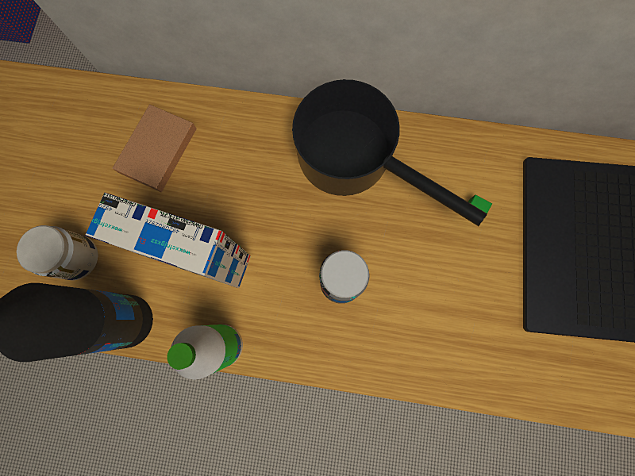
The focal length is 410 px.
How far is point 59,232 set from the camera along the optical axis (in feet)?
2.06

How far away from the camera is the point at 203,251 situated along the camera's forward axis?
0.50m

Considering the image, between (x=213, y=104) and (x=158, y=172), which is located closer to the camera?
(x=158, y=172)

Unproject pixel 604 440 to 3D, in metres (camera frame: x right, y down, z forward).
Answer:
(0.990, 0.699, 1.421)

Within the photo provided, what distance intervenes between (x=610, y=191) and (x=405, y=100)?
525 millimetres

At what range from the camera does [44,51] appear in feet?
5.77

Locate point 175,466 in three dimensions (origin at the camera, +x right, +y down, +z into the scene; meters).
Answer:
(-0.495, 0.792, 1.430)

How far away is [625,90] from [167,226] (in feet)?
3.23

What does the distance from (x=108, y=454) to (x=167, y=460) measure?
21.1 cm

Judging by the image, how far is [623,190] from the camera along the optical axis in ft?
2.32

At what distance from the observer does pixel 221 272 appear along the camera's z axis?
0.57 m

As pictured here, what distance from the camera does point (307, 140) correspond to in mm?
746

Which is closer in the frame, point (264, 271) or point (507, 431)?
point (264, 271)

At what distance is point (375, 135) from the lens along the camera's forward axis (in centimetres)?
74.5

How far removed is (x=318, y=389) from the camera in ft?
4.83

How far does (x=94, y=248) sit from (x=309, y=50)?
608mm

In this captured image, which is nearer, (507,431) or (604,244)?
(604,244)
